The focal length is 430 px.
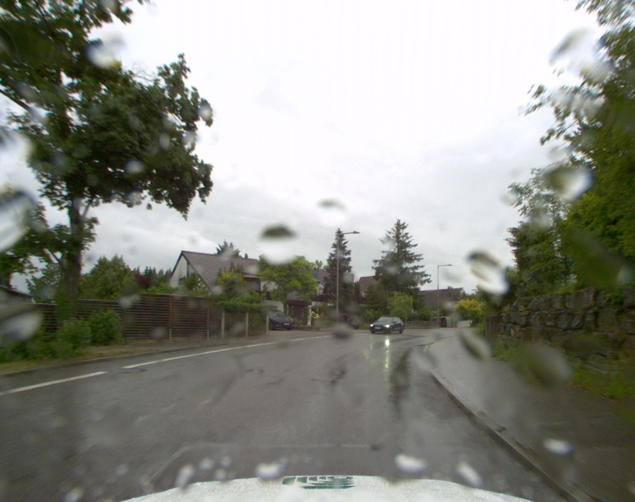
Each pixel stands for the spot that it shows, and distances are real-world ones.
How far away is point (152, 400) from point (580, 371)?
25.6ft

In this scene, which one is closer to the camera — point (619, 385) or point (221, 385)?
point (619, 385)

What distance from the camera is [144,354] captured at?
45.1 feet

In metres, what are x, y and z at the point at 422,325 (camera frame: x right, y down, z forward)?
(12.83, 9.10, 52.87)

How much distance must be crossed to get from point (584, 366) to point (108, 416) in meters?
8.20

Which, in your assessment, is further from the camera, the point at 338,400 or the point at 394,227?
the point at 394,227

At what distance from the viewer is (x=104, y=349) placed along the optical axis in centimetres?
1431

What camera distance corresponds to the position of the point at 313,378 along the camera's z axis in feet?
31.9

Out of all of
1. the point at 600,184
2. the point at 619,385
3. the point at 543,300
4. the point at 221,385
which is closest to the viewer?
the point at 619,385

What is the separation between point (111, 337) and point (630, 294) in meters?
16.7

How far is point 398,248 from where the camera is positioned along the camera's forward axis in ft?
196

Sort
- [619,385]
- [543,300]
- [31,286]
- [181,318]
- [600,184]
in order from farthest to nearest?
[31,286] > [181,318] > [543,300] > [600,184] > [619,385]

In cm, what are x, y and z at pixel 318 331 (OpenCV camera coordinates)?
(6, 597, 3184)

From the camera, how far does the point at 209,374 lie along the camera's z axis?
9822mm

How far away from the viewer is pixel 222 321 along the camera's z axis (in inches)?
895

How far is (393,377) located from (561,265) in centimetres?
616

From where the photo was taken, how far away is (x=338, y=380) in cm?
931

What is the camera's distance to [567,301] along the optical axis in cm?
1012

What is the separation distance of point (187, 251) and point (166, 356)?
3321cm

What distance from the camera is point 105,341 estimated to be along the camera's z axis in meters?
16.5

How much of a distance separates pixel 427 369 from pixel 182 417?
7657mm

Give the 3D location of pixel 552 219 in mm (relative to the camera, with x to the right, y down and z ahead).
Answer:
(6855, -856, 13068)
